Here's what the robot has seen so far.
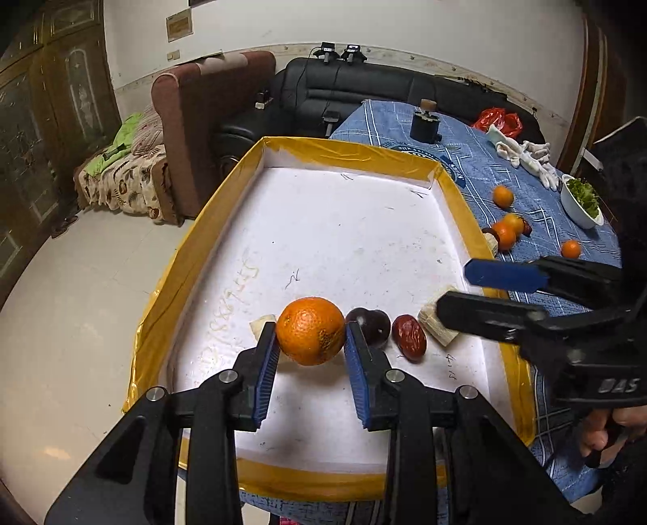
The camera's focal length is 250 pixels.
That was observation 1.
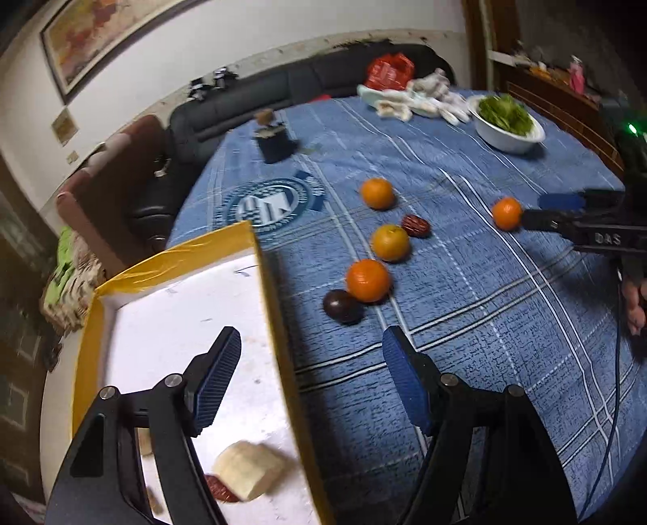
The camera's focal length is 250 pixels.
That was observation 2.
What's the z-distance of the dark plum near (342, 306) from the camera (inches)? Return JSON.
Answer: {"answer_in": 7.1}
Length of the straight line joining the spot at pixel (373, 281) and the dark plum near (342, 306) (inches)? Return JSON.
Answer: {"answer_in": 1.2}
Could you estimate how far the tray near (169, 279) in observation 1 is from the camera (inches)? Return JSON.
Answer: {"answer_in": 5.0}
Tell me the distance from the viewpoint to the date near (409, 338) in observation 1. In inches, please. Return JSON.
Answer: {"answer_in": 5.4}
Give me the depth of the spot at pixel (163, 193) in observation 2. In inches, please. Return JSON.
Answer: {"answer_in": 42.7}
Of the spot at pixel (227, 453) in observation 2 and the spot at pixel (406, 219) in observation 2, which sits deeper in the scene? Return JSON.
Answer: {"answer": "spot at pixel (406, 219) in observation 2"}
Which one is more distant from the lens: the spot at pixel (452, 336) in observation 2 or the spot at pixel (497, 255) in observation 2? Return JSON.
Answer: {"answer": "spot at pixel (497, 255) in observation 2"}
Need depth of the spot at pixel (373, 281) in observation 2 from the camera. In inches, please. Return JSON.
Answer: {"answer_in": 7.3}
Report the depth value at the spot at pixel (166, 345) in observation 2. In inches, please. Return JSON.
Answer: {"answer_in": 8.1}
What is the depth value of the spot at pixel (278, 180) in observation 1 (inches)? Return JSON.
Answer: {"answer_in": 10.7}
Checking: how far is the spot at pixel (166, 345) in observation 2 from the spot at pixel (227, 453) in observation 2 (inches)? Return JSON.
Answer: {"answer_in": 5.2}
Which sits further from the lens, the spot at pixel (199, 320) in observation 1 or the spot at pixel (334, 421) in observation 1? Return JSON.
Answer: {"answer": "spot at pixel (199, 320) in observation 1"}
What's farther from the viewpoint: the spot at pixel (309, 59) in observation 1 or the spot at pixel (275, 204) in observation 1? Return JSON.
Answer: {"answer": "spot at pixel (309, 59) in observation 1"}
